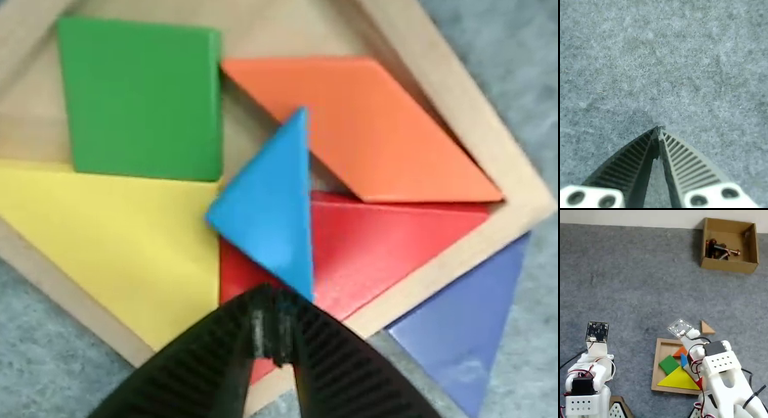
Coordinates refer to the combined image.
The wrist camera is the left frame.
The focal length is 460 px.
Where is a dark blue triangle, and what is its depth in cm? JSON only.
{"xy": [467, 325], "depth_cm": 13.0}
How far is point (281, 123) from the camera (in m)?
0.111
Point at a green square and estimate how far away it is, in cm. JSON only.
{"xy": [140, 95], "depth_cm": 10.6}
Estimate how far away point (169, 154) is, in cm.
11.1
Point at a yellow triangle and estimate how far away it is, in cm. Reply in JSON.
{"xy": [118, 243], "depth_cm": 12.0}
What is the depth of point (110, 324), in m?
0.131
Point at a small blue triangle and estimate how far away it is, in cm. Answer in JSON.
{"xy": [267, 207], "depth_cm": 10.9}
